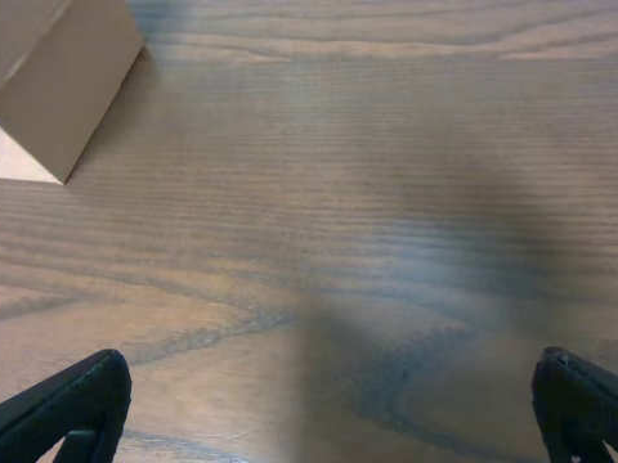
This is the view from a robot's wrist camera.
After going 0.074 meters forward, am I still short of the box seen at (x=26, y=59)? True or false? True
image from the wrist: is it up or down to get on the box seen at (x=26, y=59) Up
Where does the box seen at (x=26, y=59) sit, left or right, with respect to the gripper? Left
